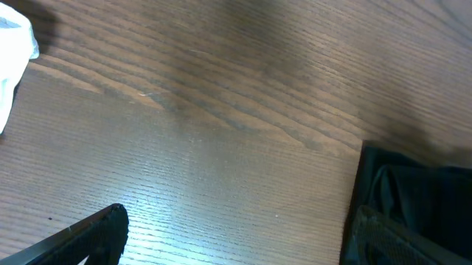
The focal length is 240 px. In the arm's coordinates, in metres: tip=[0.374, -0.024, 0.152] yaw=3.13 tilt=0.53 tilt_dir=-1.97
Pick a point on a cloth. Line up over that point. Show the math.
Cloth: pixel (18, 44)
Spot straight below the gripper: (203, 169)
Gap right in the picture ≈ -0.155 m
Gap up in the picture ≈ 0.107 m
Picture right, in the arm's axes = (cos(yaw), sin(yaw)) = (cos(3.13), sin(3.13)) = (-1.000, 0.012)
Picture up, in the arm's axes = (-sin(yaw), cos(yaw)) = (-0.012, -1.000)
Move = gap right × picture right + gap up × picture up = -0.155 × (-1.000, 0.012) + 0.107 × (-0.012, -1.000) = (0.154, -0.109) m
Goal = tip + move = (0.374, -0.024) + (0.154, -0.109) = (0.528, -0.133) m
Distance to move = √(0.154² + (-0.109)²) = 0.189 m
Lined up already (within 0.02 m)? 0.189 ≥ 0.02, so no
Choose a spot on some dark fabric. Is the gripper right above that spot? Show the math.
Dark fabric: pixel (389, 187)
Spot straight below the gripper: (203, 169)
Gap right in the picture ≈ 0.206 m
Gap up in the picture ≈ -0.020 m
Picture right, in the arm's axes = (cos(yaw), sin(yaw)) = (cos(3.13), sin(3.13)) = (-1.000, 0.012)
Picture up, in the arm's axes = (-sin(yaw), cos(yaw)) = (-0.012, -1.000)
Move = gap right × picture right + gap up × picture up = 0.206 × (-1.000, 0.012) + (-0.020) × (-0.012, -1.000) = (-0.206, 0.022) m
Goal = tip + move = (0.374, -0.024) + (-0.206, 0.022) = (0.168, -0.002) m
Distance to move = √((-0.206)² + 0.022²) = 0.207 m
Lined up (within 0.02 m)? 0.207 ≥ 0.02, so no
